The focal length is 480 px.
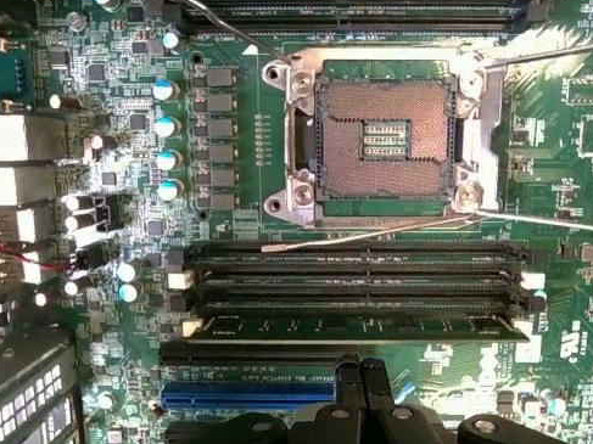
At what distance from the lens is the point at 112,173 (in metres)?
0.213

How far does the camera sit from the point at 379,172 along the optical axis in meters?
0.203

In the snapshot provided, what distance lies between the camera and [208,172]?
21.0 centimetres

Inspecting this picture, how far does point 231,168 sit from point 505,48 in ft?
0.406

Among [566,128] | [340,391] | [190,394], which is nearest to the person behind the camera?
[340,391]

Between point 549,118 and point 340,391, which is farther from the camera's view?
point 549,118

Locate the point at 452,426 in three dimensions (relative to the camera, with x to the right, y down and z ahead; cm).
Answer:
(7.4, 9.7, 21.9)

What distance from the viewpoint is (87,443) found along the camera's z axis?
0.235 meters

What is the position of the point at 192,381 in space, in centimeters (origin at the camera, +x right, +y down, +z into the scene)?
(-4.8, 7.5, 22.7)

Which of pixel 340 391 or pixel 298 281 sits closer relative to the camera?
pixel 340 391

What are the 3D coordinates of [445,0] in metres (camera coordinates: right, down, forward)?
(0.060, -0.089, 0.190)

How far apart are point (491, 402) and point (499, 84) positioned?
14.3cm

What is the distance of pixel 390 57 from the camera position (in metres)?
0.198

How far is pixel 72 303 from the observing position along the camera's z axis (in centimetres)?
22.5

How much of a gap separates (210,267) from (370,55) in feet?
0.370

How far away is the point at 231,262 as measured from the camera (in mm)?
214

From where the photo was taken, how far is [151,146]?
21.1 cm

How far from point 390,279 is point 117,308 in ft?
0.410

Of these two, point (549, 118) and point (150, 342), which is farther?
point (150, 342)

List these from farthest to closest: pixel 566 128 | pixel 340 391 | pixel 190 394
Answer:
pixel 190 394, pixel 566 128, pixel 340 391

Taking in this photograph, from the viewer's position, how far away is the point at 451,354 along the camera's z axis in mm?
215

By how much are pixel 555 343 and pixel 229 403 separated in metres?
0.151
